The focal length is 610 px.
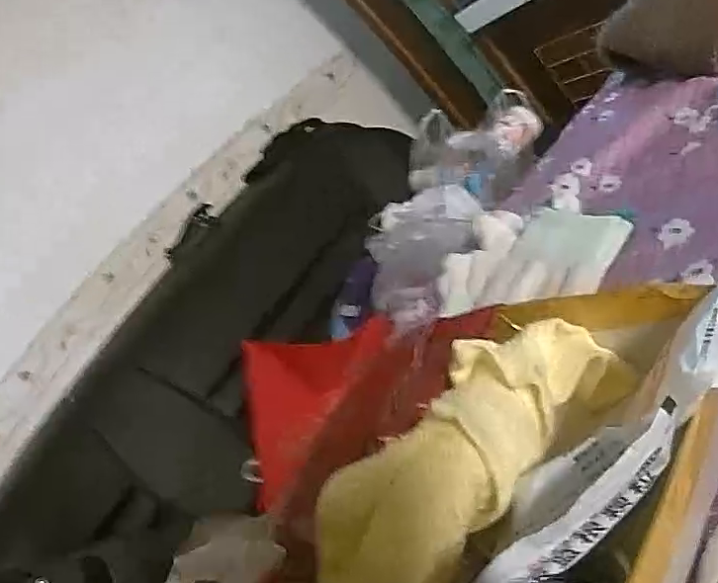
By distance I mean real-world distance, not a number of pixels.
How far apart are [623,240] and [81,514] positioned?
1.034 m

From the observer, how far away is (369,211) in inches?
55.34

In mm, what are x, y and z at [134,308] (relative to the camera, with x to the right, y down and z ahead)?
(-501, 23, 1307)

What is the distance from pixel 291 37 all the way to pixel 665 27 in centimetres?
138.4

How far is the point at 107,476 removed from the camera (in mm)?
1035

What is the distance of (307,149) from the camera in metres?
1.459

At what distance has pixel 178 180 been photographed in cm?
145.2

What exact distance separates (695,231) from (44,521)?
112.9 centimetres

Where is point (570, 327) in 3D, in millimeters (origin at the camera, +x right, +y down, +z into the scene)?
(91, 13, 255)

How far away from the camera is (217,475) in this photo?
1.049 meters

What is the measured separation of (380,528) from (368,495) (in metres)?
0.011

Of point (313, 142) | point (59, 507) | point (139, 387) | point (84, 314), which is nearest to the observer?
point (59, 507)

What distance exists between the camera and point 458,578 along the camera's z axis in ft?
0.560

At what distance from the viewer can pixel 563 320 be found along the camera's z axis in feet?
0.842

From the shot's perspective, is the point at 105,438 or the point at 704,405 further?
the point at 105,438

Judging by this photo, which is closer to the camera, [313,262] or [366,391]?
[366,391]

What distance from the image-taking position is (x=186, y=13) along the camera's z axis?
151.5cm

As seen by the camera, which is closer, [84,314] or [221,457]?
[221,457]

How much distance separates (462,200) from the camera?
114.7 cm

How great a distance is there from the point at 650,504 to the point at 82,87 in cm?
153.1

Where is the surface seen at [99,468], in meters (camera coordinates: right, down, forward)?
(-0.493, 0.313, 1.041)

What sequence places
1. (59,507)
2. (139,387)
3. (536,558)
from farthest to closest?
(139,387) > (59,507) > (536,558)

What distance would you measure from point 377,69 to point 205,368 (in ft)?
3.608
